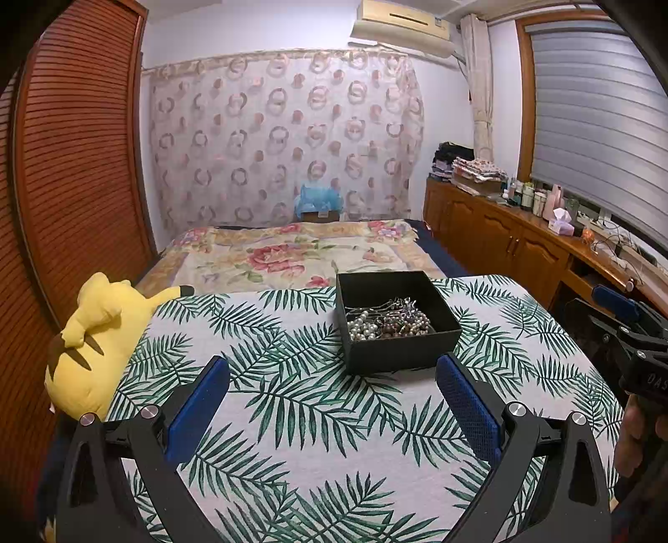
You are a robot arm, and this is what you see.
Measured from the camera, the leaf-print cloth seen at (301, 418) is 22.8 cm away.
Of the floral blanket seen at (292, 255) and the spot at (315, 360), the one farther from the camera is the floral blanket seen at (292, 255).
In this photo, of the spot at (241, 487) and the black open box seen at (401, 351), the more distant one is the black open box seen at (401, 351).
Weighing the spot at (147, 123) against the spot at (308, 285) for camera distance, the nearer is the spot at (308, 285).
